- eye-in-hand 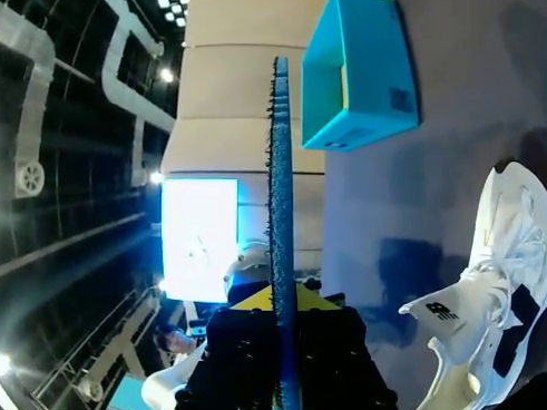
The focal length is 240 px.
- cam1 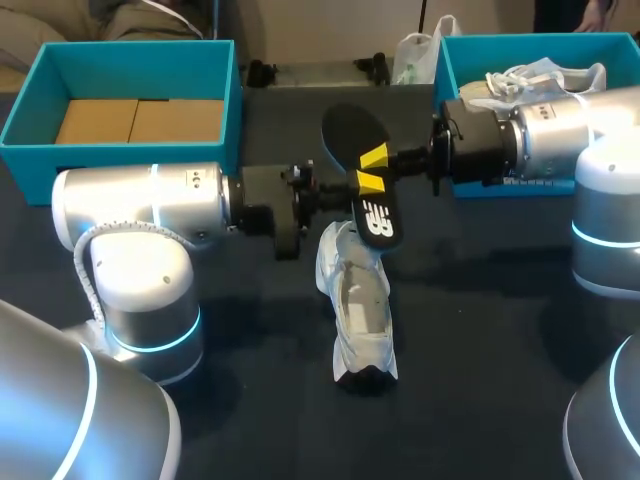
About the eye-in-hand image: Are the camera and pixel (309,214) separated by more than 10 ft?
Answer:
No
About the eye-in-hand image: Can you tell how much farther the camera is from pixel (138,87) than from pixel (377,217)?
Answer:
Approximately 13.4 ft
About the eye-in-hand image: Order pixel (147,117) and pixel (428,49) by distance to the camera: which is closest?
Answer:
Pixel (428,49)
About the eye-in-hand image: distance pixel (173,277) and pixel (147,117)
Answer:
Approximately 16.4 ft
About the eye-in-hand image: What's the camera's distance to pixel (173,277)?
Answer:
Approximately 5.9 ft
